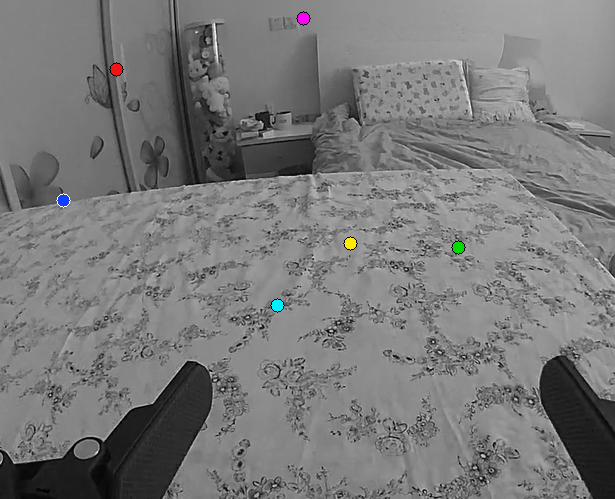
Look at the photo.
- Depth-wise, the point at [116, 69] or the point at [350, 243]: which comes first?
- The point at [350, 243]
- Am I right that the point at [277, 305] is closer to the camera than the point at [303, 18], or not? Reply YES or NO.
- YES
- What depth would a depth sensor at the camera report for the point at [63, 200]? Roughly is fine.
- Roughly 125 cm
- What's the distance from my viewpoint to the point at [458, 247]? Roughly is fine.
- Roughly 42 cm
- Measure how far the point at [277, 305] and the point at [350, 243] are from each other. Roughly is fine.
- Roughly 13 cm
